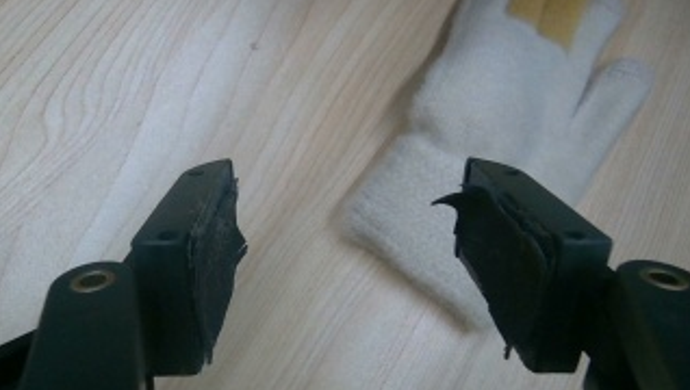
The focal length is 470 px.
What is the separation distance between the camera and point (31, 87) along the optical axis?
18.7 cm

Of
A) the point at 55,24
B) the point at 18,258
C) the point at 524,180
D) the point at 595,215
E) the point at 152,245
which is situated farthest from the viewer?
the point at 595,215

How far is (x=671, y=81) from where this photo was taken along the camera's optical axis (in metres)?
0.26

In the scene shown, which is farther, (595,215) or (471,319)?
(595,215)

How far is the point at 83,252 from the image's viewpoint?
17.2 cm

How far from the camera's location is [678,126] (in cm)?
25.0

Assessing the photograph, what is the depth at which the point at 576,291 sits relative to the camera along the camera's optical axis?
8.1 cm

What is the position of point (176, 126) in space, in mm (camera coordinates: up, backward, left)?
(29, -194, 71)

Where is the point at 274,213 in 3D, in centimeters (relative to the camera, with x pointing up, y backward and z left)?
(-0.8, -19.2, 2.9)

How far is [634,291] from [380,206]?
118 millimetres

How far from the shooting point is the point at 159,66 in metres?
0.20

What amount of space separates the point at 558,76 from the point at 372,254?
0.12m

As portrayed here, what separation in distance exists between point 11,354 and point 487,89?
0.596ft

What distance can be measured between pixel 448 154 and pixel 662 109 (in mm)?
138

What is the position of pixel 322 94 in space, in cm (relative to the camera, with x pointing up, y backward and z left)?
(4.5, -21.3, 1.1)

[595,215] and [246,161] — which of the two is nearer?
[246,161]

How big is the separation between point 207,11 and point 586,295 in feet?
0.65

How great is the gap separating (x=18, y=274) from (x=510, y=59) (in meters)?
0.21

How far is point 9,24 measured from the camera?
0.19 m

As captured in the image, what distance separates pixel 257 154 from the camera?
7.79 inches

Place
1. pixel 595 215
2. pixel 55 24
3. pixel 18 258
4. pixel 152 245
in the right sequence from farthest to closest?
pixel 595 215 > pixel 55 24 > pixel 18 258 > pixel 152 245

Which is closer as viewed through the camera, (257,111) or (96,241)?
(96,241)

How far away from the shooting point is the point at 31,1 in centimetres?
19.8
